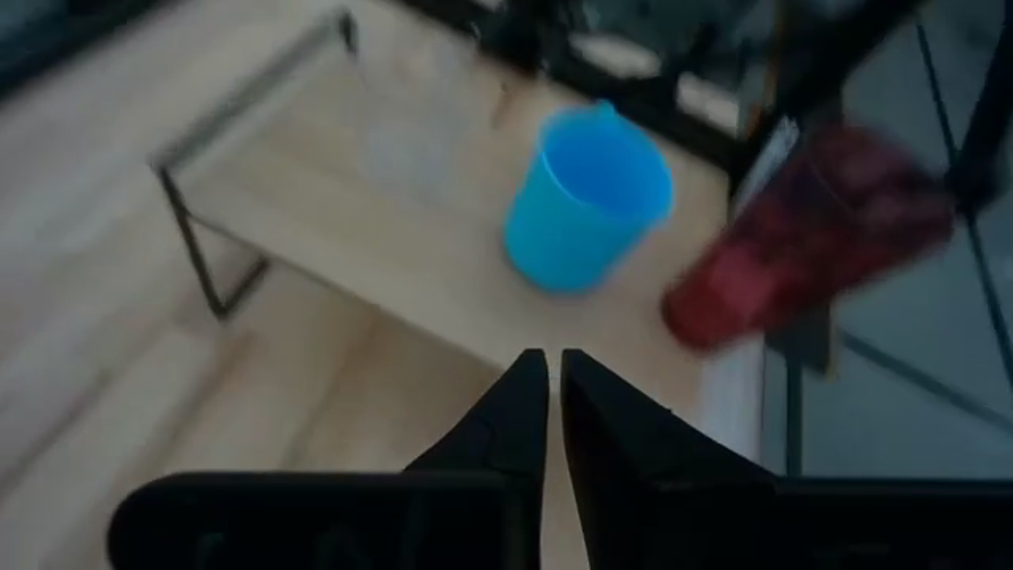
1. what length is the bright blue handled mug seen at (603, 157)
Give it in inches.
4.6 in
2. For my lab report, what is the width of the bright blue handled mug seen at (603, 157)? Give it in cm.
7.9 cm
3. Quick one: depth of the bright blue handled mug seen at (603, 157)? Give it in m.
0.341 m
